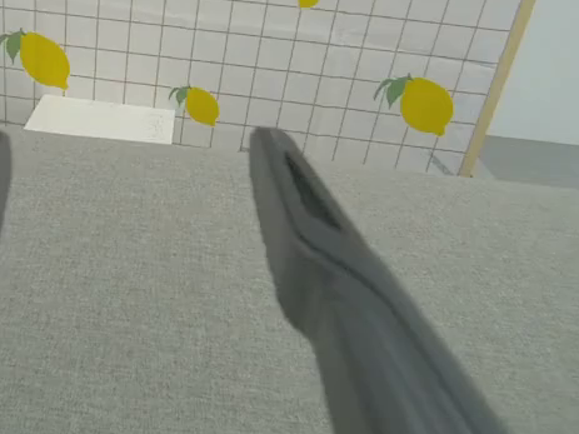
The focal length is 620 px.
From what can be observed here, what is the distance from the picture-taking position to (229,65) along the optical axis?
0.909 meters

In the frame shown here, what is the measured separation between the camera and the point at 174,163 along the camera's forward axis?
0.426 m

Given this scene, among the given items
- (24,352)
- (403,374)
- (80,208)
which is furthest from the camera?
(80,208)

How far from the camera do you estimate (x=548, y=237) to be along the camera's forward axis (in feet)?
1.450

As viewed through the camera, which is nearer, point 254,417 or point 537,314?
point 254,417

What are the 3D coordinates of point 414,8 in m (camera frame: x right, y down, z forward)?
(0.173, -0.292, 0.894)

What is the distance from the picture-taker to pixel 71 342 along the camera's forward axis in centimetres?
27.4

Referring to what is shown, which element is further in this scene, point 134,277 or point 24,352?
point 134,277

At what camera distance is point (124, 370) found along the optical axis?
270 millimetres

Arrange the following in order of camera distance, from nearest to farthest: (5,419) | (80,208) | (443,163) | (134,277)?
(5,419)
(134,277)
(80,208)
(443,163)

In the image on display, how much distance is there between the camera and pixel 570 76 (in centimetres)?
120.0

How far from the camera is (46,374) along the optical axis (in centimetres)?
25.7

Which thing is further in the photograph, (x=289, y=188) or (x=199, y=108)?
(x=199, y=108)

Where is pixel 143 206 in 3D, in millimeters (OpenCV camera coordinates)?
(-87, -5, 370)

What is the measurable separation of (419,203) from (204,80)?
0.552m

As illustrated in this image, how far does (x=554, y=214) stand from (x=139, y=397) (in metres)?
0.321

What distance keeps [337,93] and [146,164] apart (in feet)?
1.920

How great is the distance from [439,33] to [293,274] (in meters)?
0.897

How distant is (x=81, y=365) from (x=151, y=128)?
2.157 ft

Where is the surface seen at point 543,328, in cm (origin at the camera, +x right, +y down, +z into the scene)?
(12.0, 5.2, 35.9)

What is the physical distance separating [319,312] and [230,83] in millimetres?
872

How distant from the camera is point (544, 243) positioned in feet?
1.418

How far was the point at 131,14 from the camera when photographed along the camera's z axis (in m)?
0.839
